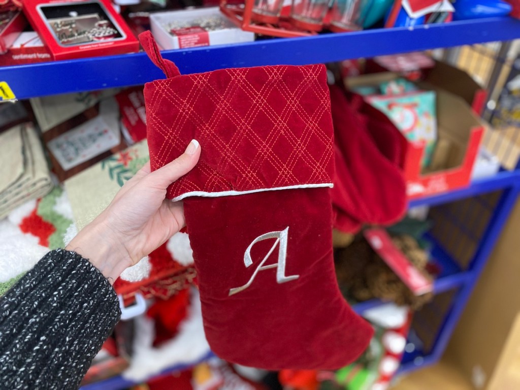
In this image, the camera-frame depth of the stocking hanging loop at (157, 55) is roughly 0.708 metres.
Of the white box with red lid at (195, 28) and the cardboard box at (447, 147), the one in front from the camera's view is the white box with red lid.
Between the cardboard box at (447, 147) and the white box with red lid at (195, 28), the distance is 0.589 metres.
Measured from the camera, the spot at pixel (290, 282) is 0.844 metres away.
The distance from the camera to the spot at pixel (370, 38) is 0.869 metres.
